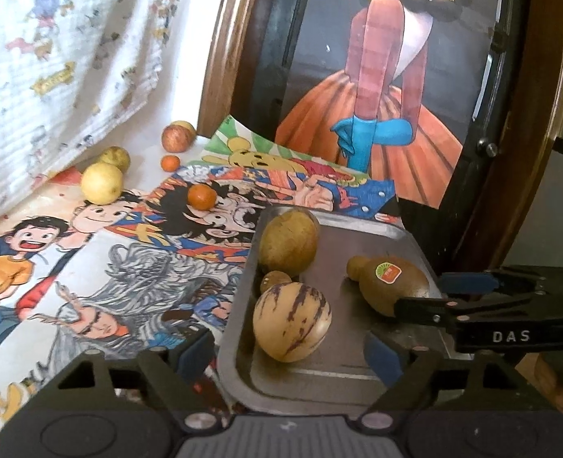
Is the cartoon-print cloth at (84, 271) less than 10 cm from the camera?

No

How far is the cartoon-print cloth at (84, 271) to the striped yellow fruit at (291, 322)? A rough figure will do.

About 18 cm.

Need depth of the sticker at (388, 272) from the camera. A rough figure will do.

24 cm or so.

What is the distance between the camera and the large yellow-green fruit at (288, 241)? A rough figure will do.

Its depth is about 26 cm.

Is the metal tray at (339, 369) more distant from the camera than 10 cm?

Yes

